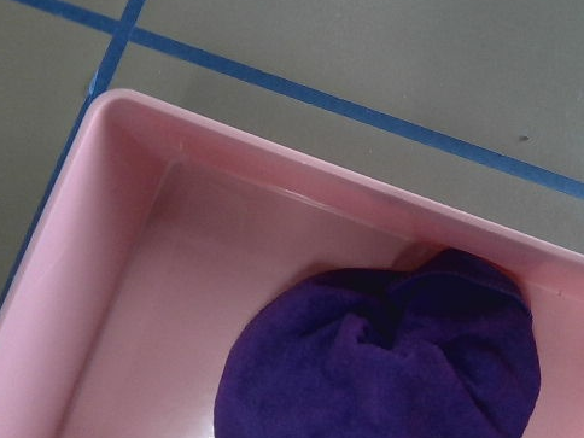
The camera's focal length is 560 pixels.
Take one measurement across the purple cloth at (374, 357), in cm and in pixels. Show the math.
Physical span ≈ 17.4 cm
Endpoints: (229, 357), (536, 357)
Span in the image = 536 - 229 = 307 px
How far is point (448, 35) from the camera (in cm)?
36.6
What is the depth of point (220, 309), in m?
0.329
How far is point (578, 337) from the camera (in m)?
0.341
